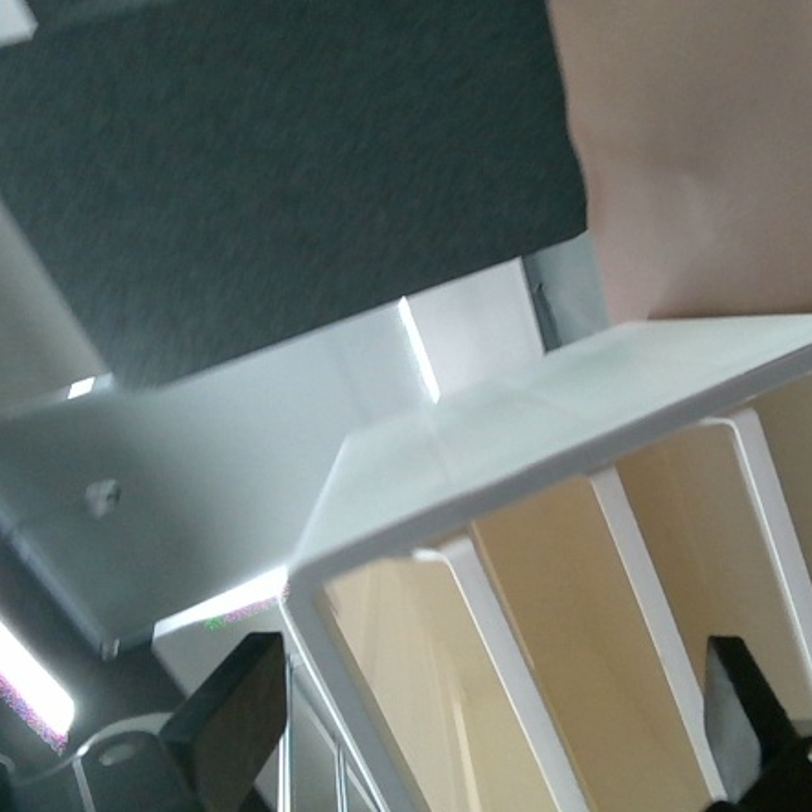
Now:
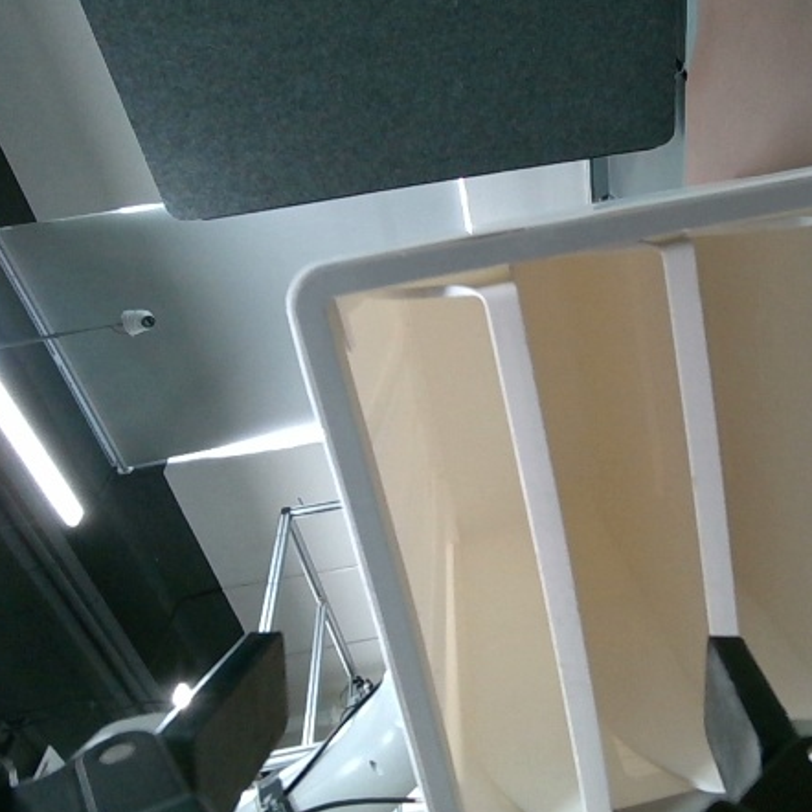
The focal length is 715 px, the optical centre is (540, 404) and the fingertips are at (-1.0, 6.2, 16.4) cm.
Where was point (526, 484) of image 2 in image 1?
[515, 703]
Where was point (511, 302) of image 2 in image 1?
[470, 556]
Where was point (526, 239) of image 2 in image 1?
[475, 501]
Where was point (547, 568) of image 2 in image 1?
[541, 752]
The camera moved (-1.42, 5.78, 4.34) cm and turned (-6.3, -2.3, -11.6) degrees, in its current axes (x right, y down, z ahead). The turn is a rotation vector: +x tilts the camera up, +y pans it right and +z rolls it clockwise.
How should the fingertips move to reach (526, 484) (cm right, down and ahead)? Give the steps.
In image 1: (515, 703)
Lens distortion: small
With the camera's turn undone = (515, 703) rotated by (6.3, 2.3, 11.6) degrees = (494, 607)
Disparity in y = 607 − 484 = 123 px
Pixels from centre = 607 − 404 = 203 px
Depth = (focal length × move down − pixels from centre × move ahead) / disparity = (715 × 5.78 − 203 × 4.34) / 123 = (4132.7 − 881.02) / 123 = 3251.68 / 123 = 26.4 cm
Right of the camera = (x − centre x) × depth / focal length = (526 − 540) × 26.4 / 715 = -0.5 cm
Down from the camera = (y − centre y) × depth / focal length = (484 − 404) × 26.4 / 715 = 3.0 cm
Offset = (right, down, depth) − fingertips = (-0.5, 3.0, 26.4) − (-1.0, 6.2, 16.4) = (0.5, -3.2, 10.0) cm
Would the fingertips close on that exact spot? no
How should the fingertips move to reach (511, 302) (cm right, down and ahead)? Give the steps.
In image 1: (470, 556)
Lens distortion: small
With the camera's turn undone = (470, 556) rotated by (6.3, 2.3, 11.6) degrees = (479, 462)
Disparity in y = 462 − 302 = 160 px
Pixels from centre = 462 − 404 = 58 px
Depth = (focal length × move down − pixels from centre × move ahead) / disparity = (715 × 5.78 − 58 × 4.34) / 160 = (4132.7 − 251.72) / 160 = 3880.98 / 160 = 24.3 cm
Right of the camera = (x − centre x) × depth / focal length = (511 − 540) × 24.3 / 715 = -1.0 cm
Down from the camera = (y − centre y) × depth / focal length = (302 − 404) × 24.3 / 715 = -3.5 cm
Offset = (right, down, depth) − fingertips = (-1.0, -3.5, 24.3) − (-1.0, 6.2, 16.4) = (0.0, -9.7, 7.9) cm
Would the fingertips close on that exact spot? no
